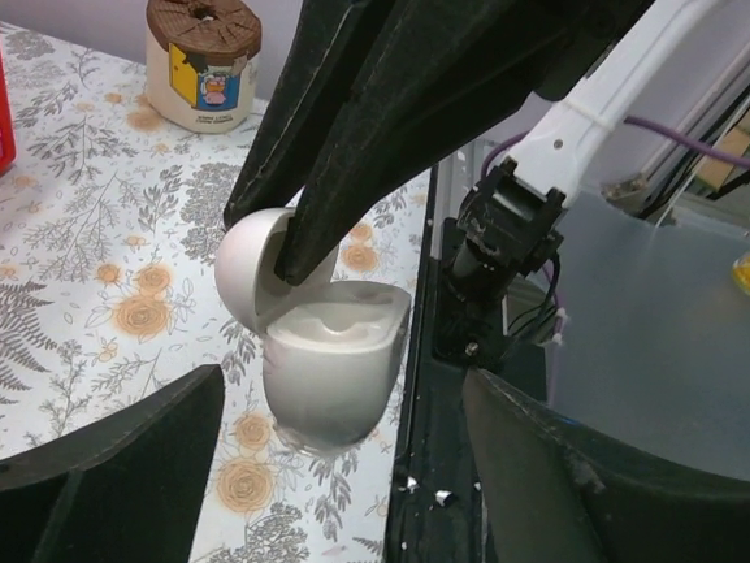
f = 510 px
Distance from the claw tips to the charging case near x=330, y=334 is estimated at 0.056m.
